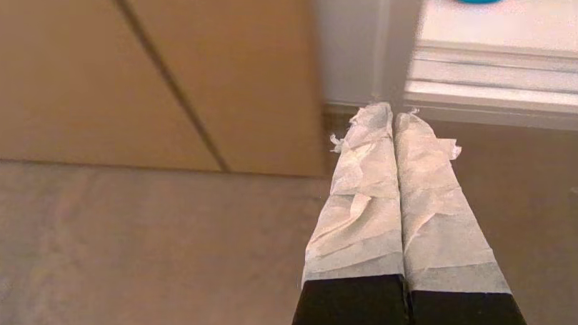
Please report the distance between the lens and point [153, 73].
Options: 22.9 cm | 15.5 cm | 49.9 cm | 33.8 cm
49.9 cm
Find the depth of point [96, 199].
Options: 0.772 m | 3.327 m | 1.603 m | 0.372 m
0.772 m
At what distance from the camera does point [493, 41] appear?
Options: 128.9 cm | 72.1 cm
72.1 cm
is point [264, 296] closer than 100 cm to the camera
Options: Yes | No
Yes
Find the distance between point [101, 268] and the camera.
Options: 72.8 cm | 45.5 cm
72.8 cm
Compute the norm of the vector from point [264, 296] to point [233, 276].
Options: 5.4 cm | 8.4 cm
5.4 cm
